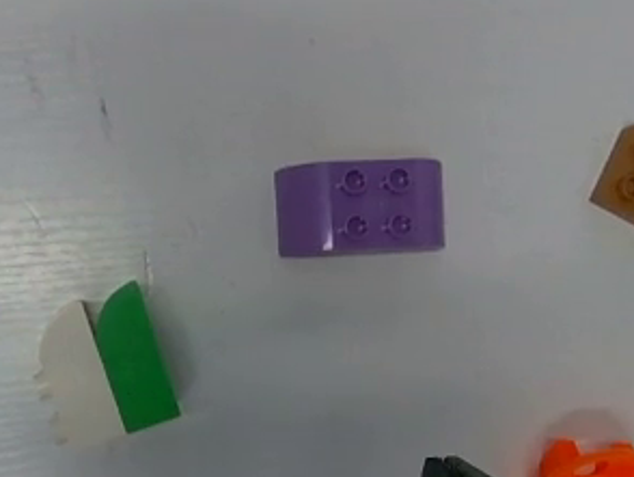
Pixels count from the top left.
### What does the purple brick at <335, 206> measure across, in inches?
Something like 1.2 inches.

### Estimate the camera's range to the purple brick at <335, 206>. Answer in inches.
The camera is 11.6 inches from the purple brick at <335, 206>.

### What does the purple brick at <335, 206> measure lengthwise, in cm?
I'd say 5.9 centimetres.

